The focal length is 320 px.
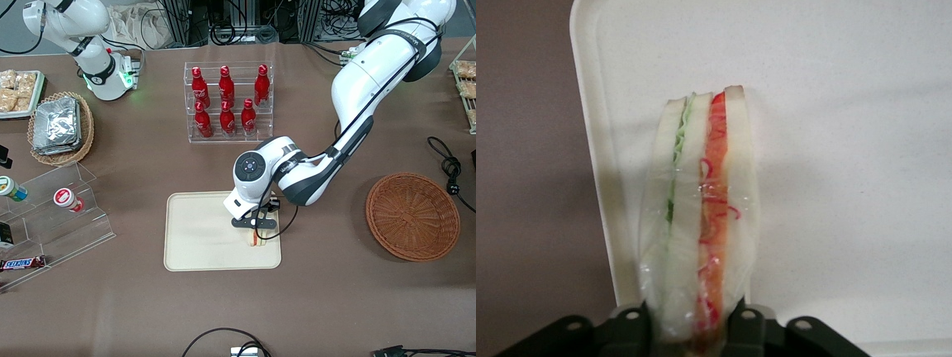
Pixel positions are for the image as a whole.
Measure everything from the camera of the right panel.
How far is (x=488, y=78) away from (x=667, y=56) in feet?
0.39

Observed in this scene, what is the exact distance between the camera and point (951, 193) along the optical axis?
0.627 feet

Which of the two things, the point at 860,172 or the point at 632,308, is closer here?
the point at 632,308

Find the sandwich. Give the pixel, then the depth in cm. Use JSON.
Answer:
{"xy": [698, 223], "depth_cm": 12.9}

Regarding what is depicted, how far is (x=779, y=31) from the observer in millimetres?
189

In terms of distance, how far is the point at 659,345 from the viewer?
11.7 centimetres

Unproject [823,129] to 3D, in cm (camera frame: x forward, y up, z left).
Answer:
(19.4, 3.0, -6.7)

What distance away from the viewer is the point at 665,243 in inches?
5.03

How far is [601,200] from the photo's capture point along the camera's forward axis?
21.0 cm

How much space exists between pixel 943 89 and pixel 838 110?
61 mm

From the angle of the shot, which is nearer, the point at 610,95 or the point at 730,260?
the point at 730,260

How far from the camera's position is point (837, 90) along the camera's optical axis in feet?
0.62

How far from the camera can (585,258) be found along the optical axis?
0.22m

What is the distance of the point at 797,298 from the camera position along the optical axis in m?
0.21

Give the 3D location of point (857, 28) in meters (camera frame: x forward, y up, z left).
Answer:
(0.185, 0.087, -0.083)

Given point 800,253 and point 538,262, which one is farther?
point 538,262

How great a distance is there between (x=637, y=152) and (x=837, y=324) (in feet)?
0.57

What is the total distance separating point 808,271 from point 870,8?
16.3cm
